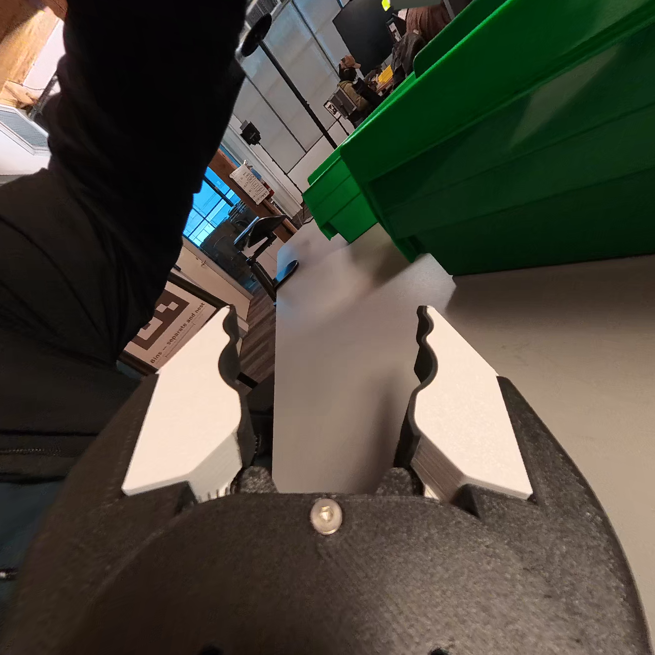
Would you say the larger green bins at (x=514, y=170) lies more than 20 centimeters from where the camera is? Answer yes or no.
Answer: no
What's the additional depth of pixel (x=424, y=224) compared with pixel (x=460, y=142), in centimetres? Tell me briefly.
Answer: Close to 5.0 centimeters.
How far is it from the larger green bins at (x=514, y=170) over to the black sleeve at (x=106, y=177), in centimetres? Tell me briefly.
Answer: Straight line: 31.5 centimeters.
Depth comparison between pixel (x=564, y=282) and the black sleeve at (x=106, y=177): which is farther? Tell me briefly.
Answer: Farther: the black sleeve at (x=106, y=177)
